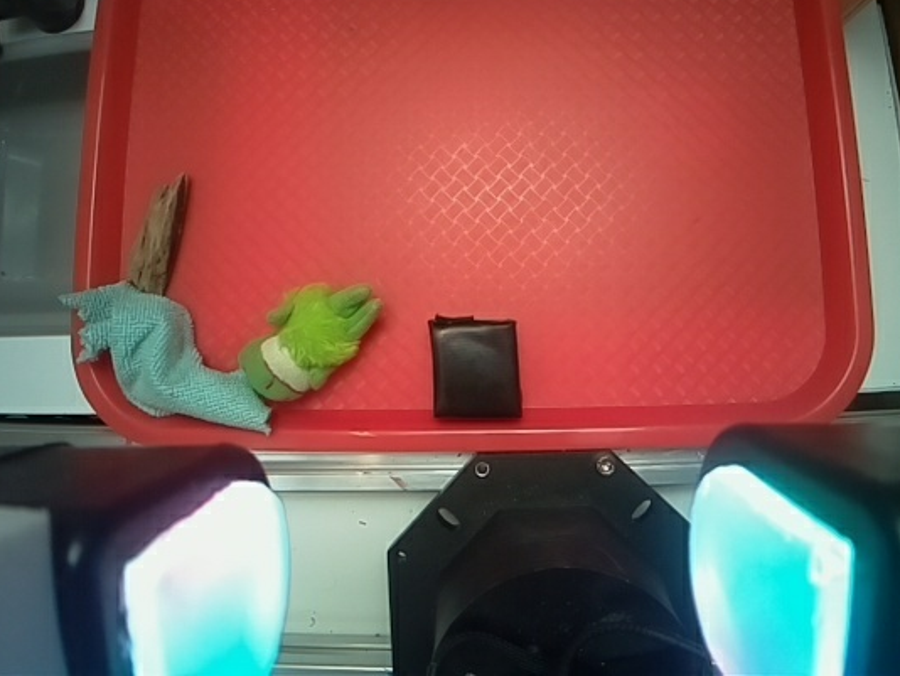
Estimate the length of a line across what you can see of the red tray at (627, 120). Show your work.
Real size ≈ 41.0 cm
Edge pixels: (83, 177), (856, 165)
Size in pixels = √((856 - 83)² + (177 - 165)²) = 773 px
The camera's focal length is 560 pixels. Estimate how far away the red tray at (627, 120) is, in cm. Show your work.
Depth = focal length × real size / size in pixels = 560 × 41.0 / 773 = 29.7 cm
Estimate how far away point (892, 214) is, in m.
0.305
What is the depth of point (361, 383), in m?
0.287
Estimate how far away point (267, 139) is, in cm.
30.2
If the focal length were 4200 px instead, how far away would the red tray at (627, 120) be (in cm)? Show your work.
Depth = focal length × real size / size in pixels = 4200 × 41.0 / 773 = 222.8 cm
